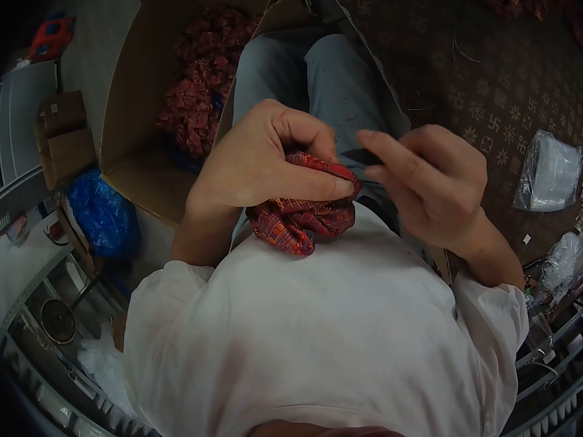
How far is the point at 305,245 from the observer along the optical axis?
0.165 metres

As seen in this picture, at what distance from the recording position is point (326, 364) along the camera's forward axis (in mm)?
131

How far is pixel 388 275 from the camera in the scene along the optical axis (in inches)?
6.61

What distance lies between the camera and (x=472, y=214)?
0.105 meters

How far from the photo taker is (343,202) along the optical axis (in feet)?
0.553

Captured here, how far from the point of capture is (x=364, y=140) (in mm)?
128

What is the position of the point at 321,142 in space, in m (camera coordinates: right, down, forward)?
(0.018, -0.048, 0.136)

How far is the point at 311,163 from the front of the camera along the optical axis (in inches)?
5.44

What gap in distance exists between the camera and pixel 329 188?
13.6 cm

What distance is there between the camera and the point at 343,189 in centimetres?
14.2

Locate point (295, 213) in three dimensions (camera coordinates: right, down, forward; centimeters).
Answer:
(0.3, -0.3, 16.4)
